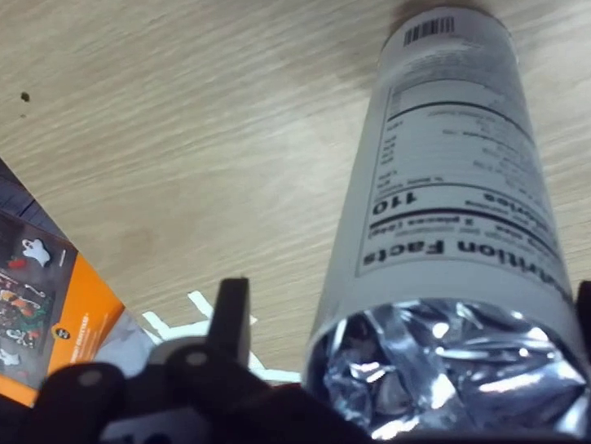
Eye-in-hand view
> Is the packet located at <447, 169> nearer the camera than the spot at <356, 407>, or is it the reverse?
spot at <356, 407>
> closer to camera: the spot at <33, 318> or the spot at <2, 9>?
spot at <2, 9>
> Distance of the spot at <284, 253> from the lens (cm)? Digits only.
37.6
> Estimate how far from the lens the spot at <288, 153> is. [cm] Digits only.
33.2
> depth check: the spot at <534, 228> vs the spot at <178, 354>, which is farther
spot at <534, 228>
